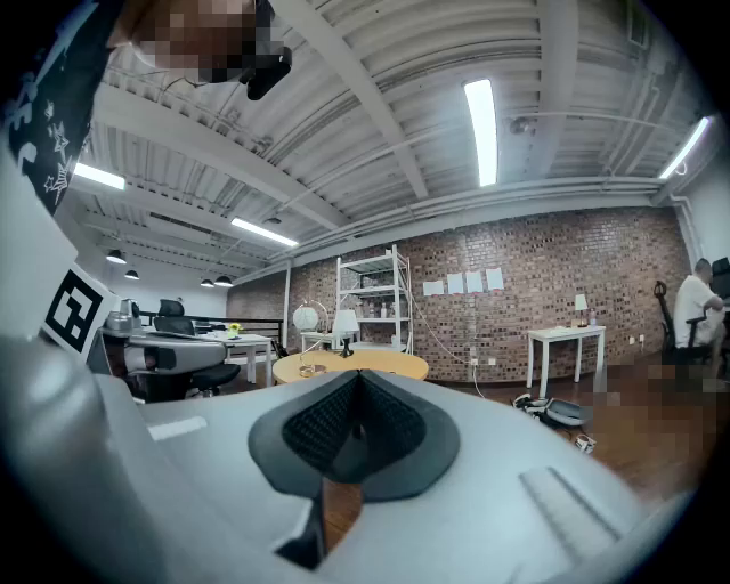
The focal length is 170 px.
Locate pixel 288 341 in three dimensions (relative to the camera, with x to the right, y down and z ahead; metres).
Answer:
(-1.710, 1.183, 3.413)

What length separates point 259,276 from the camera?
4519 mm

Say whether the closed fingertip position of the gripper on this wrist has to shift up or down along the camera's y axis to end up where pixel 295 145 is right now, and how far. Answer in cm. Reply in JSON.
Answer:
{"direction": "up", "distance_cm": 148.0}

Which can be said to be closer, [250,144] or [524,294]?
[250,144]

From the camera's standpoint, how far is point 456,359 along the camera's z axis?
1.890 metres

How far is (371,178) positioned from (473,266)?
1.694m

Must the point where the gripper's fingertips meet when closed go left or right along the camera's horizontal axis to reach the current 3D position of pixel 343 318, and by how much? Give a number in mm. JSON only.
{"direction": "left", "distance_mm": 148}

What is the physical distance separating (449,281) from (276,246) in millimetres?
3175

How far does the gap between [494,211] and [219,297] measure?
714.9cm

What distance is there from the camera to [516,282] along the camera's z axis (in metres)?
1.644

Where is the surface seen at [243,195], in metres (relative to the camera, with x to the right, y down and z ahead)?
(-1.741, -1.294, 1.928)

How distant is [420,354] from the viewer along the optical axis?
214.1 cm

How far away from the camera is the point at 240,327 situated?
77.50 inches

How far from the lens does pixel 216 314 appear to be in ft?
14.311

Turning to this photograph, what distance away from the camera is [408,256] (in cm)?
242.1

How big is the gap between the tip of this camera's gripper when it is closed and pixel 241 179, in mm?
2098

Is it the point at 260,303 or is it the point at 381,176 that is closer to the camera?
the point at 381,176

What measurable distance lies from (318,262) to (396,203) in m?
1.854

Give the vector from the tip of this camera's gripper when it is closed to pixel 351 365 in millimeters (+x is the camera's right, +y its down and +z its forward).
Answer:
(-75, 378, 779)

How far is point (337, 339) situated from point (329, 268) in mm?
1439

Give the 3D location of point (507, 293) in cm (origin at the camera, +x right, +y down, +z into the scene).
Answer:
(166.2, 7.8, 169.0)

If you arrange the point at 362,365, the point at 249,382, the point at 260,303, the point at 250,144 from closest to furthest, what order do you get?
1. the point at 362,365
2. the point at 250,144
3. the point at 249,382
4. the point at 260,303

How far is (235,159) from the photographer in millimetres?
1140

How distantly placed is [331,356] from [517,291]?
2123 millimetres

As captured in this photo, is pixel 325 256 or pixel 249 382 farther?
pixel 325 256

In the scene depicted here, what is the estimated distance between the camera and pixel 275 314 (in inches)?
151.09

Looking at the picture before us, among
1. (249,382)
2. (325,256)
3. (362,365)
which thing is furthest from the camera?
(325,256)
